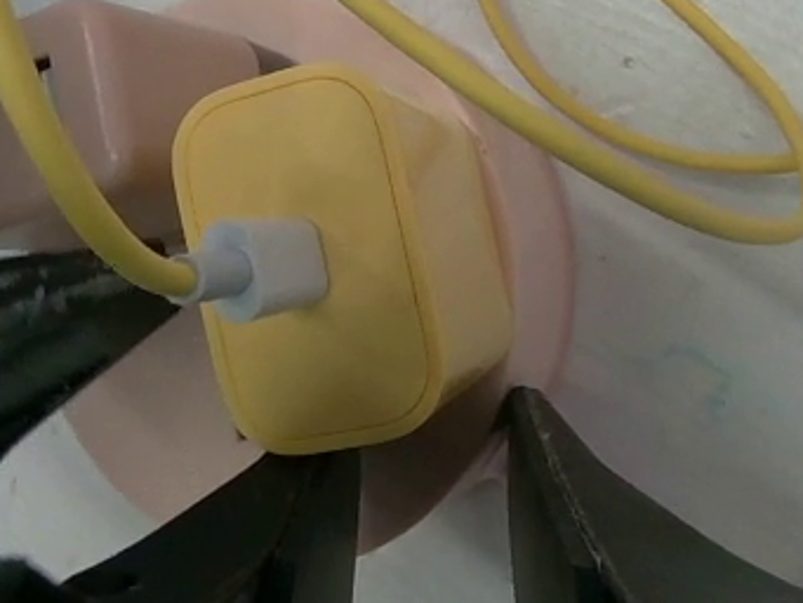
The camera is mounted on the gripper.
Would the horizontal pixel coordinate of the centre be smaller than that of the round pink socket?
no

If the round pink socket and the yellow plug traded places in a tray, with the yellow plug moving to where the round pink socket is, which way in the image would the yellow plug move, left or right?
left

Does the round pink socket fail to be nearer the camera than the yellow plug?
yes

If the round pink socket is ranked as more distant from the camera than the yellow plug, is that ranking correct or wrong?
correct

